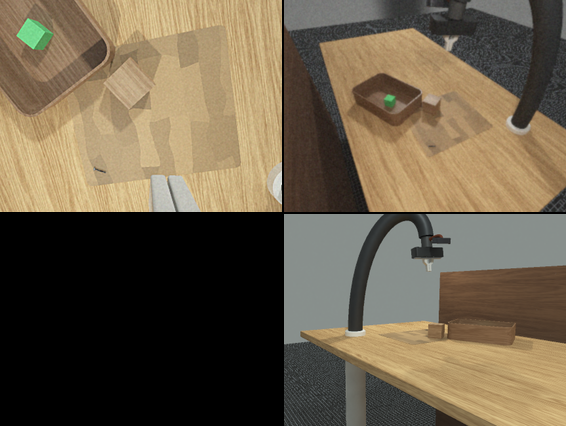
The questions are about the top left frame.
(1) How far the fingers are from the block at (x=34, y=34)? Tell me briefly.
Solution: Distance is 33.4 cm.
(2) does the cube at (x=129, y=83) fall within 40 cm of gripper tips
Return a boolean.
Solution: True
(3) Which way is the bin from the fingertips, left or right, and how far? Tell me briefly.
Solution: It's 25.3 cm to the left.
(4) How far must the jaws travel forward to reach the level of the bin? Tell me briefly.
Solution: The bin: 31.7 cm.
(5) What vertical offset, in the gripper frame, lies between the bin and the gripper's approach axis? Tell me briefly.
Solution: Jog 14.5 cm up.
